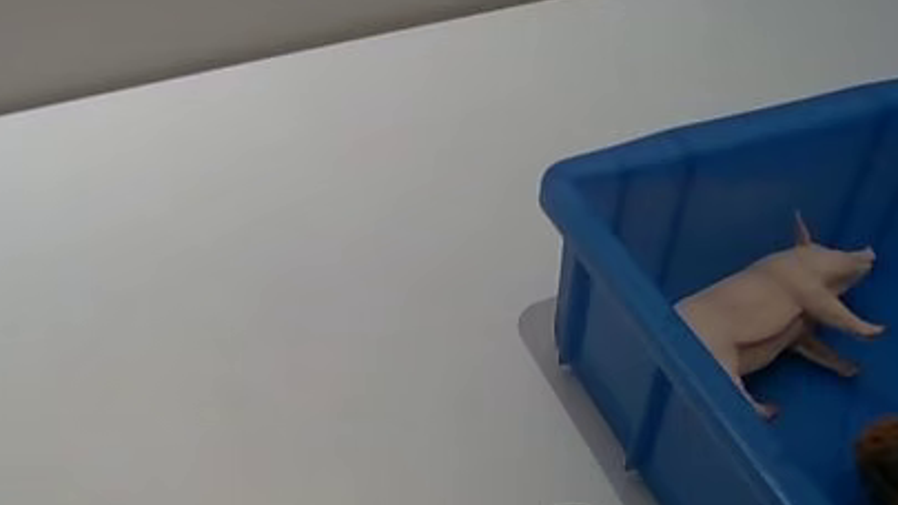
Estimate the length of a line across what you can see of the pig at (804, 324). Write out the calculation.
Actual size ≈ 4.5 cm
Edges: (759, 260), (838, 373)
Size in pixels = √((838 − 759)² + (373 − 260)²) = 138 px
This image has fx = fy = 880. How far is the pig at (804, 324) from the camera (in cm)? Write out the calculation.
Depth = focal length × actual size / size in pixels = 880 × 4.5 / 138 = 28.7 cm
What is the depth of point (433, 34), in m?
0.472
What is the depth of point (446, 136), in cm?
40.5
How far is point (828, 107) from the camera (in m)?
0.279
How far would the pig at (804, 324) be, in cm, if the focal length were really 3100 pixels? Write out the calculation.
Depth = focal length × actual size / size in pixels = 3100 × 4.5 / 138 = 101.1 cm
